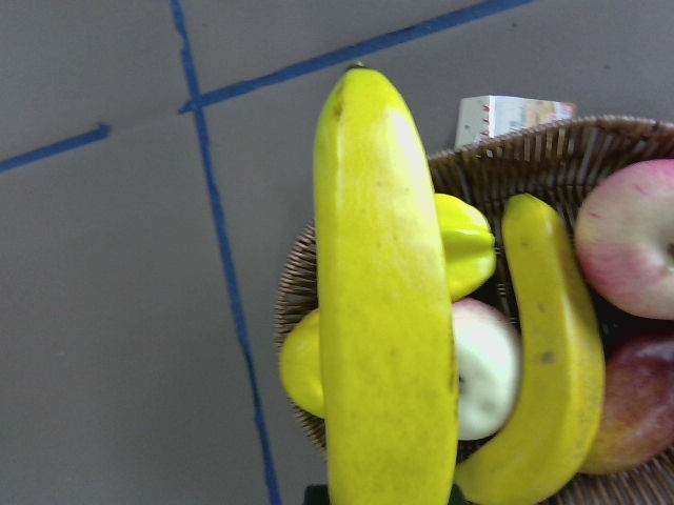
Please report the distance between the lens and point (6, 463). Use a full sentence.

From where the picture was taken, point (6, 463) is about 18.1 in away.

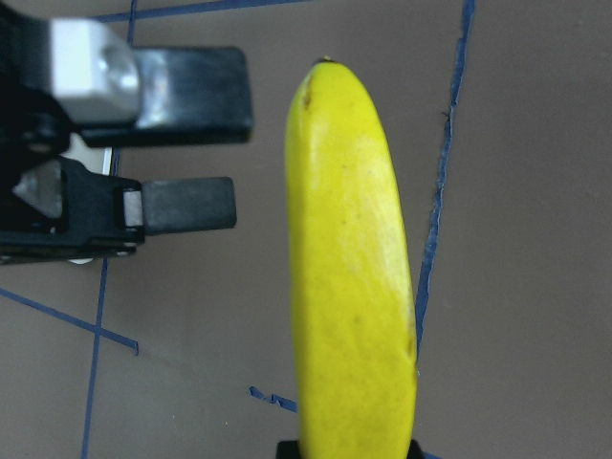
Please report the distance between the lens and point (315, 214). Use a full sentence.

From where the picture was taken, point (315, 214) is about 4.3 in away.

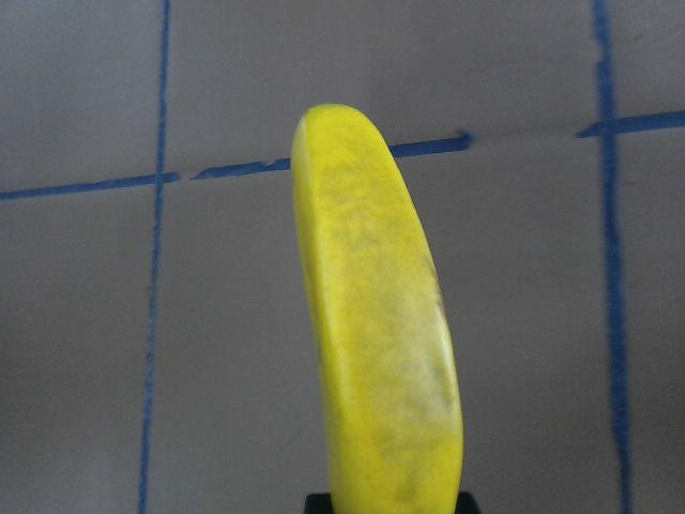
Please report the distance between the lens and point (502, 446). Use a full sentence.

From where the picture was taken, point (502, 446) is about 13.1 in away.

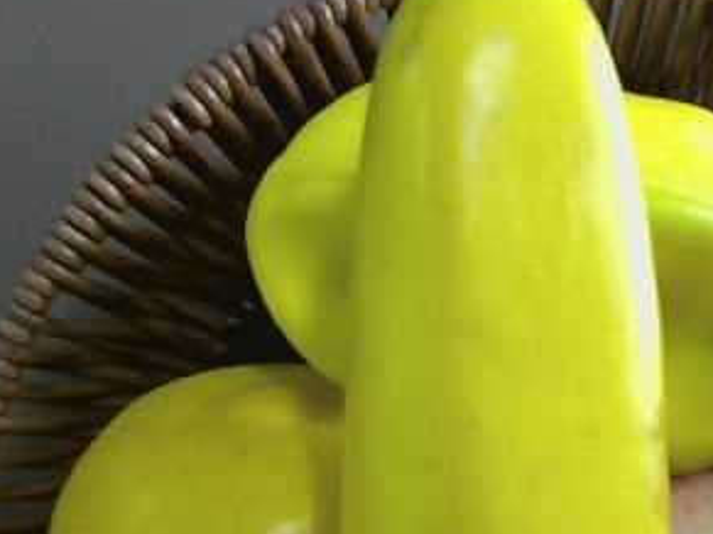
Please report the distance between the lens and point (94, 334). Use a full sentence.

From where the picture was taken, point (94, 334) is about 8.2 in away.

